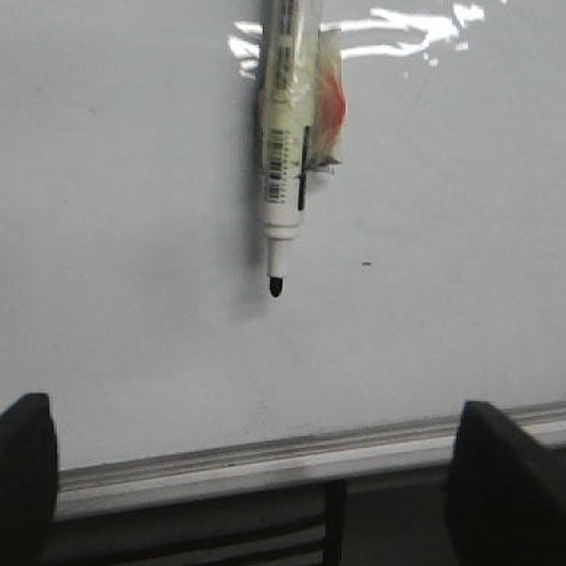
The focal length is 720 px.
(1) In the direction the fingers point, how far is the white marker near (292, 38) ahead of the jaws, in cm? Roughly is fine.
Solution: 13 cm
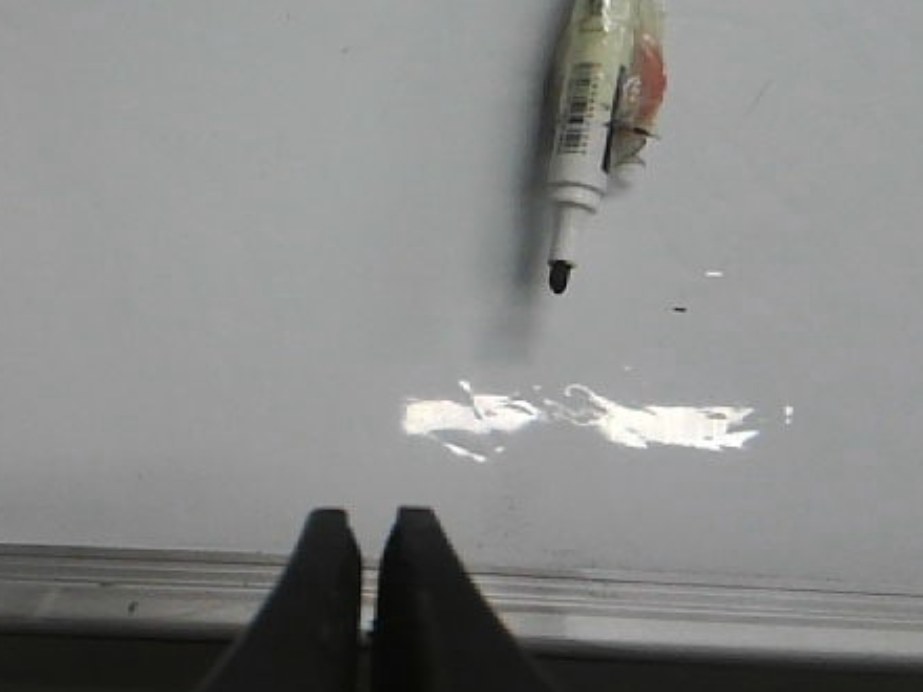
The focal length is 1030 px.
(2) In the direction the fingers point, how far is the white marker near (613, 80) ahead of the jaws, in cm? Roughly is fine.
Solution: 16 cm
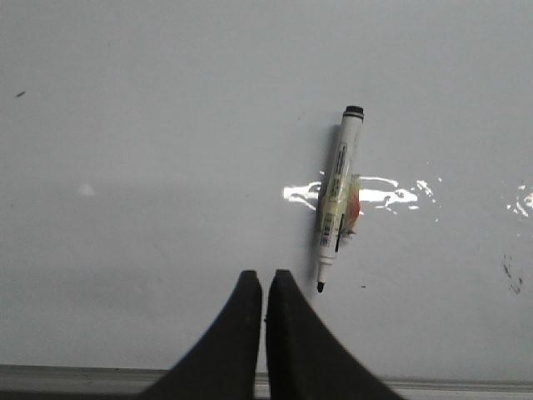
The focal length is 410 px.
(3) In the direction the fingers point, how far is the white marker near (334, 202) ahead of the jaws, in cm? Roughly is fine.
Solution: 17 cm
